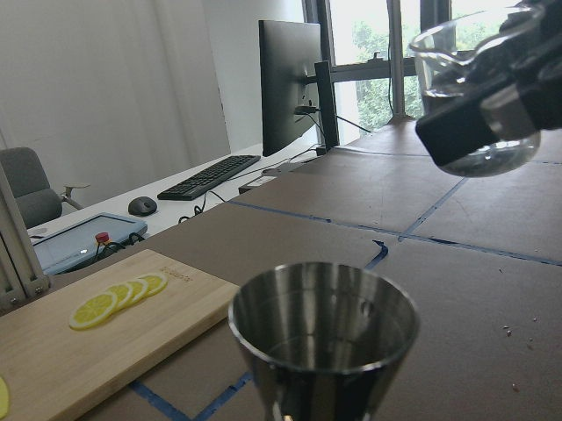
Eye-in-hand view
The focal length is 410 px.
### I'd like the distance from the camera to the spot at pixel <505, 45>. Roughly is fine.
It's roughly 0.14m from the lens.

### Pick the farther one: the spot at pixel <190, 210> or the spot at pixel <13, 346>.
It's the spot at pixel <190, 210>.

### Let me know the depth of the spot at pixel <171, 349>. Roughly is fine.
Approximately 0.42m.

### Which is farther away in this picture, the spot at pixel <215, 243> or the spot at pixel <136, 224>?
The spot at pixel <136, 224> is the farther one.

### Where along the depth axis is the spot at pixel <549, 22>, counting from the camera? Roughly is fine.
Roughly 0.13m.

